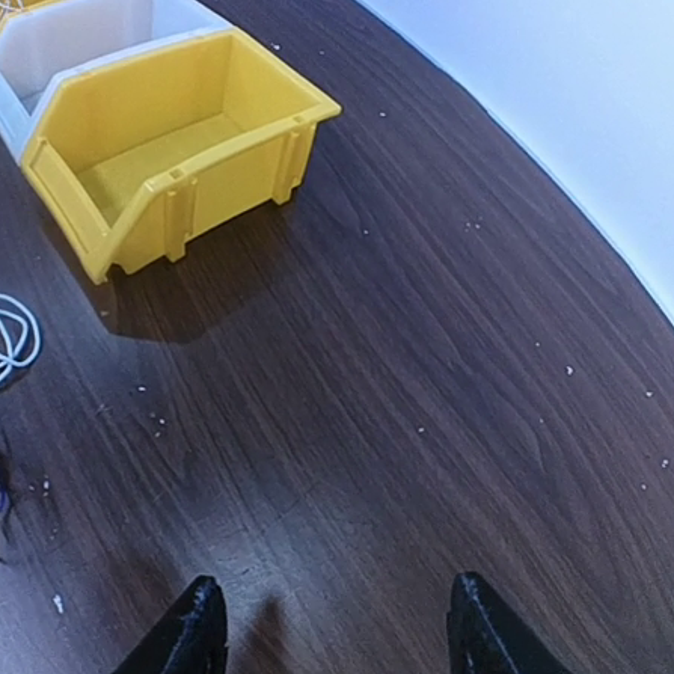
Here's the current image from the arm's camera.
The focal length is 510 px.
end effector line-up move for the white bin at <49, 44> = 9 inches left, then 7 inches up
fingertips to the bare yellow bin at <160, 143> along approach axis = 13 inches
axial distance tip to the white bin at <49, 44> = 13 inches
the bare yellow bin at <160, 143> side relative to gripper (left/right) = left
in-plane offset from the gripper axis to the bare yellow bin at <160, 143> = 5 inches left, then 3 inches up
